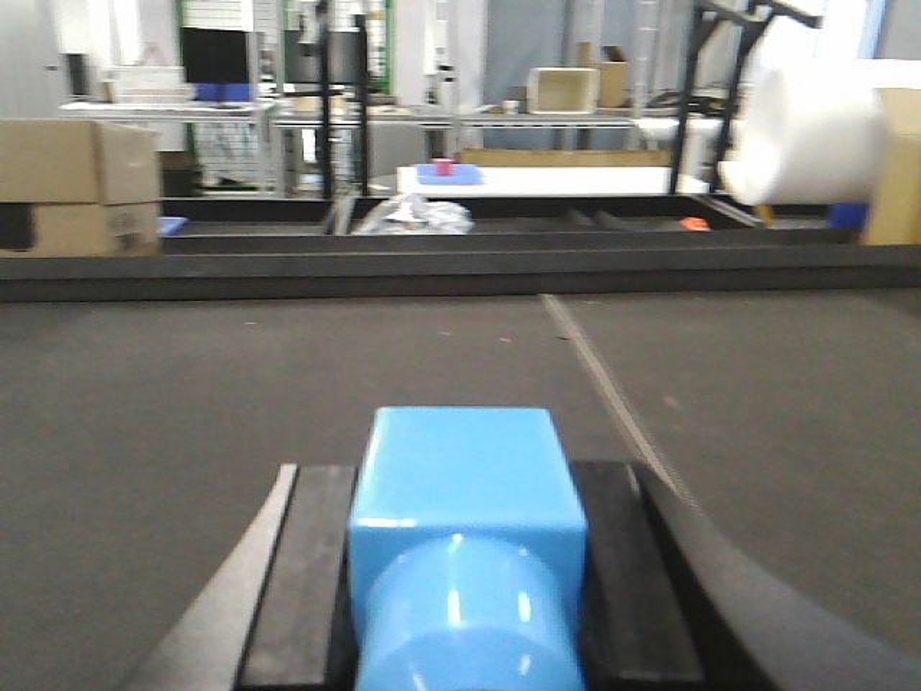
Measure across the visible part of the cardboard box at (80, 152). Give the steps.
Physical span ~ 12.0 cm
Endpoints: (80, 121), (80, 202)
Span in pixels = 202 - 121 = 81 px
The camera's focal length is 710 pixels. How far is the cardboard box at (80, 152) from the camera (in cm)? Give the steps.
Distance from the camera = focal length * physical span / span in pixels = 710 * 12.0 / 81 = 105.2 cm
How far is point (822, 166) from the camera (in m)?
1.447
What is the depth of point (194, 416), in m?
0.799
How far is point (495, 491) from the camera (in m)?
0.096
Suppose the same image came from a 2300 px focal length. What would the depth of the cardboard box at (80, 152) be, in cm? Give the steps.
Distance from the camera = focal length * physical span / span in pixels = 2300 * 12.0 / 81 = 340.7 cm
